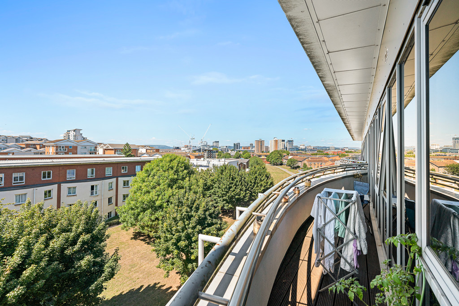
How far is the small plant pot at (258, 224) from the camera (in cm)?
246.7
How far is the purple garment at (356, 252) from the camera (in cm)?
268.9
